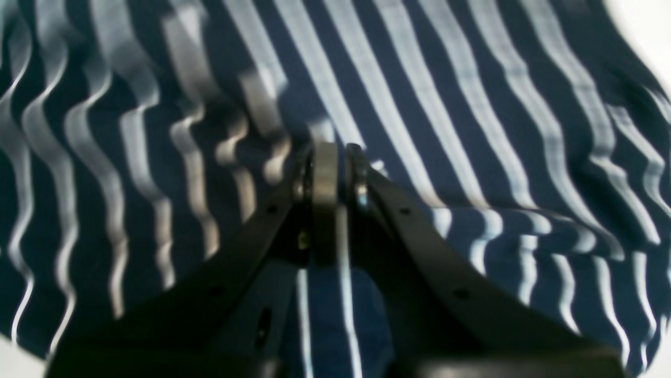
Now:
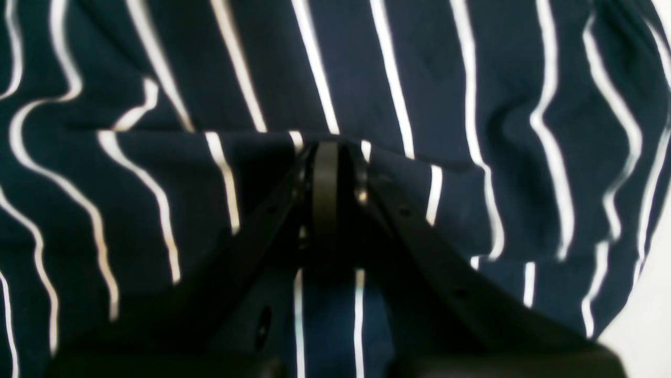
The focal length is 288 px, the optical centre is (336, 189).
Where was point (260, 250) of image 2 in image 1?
on the gripper
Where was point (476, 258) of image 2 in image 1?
hidden
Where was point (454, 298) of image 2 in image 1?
on the gripper
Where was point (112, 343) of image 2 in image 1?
on the gripper
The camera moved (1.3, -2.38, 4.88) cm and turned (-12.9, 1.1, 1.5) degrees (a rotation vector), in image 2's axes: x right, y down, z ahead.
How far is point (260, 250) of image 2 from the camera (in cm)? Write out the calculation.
Match in image 1: it moves with the camera, so can't triangulate
Depth by eye ≈ 6.8 cm
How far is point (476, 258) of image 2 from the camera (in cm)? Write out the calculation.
Match in image 1: hidden, so can't triangulate
Depth by eye ≈ 13.3 cm
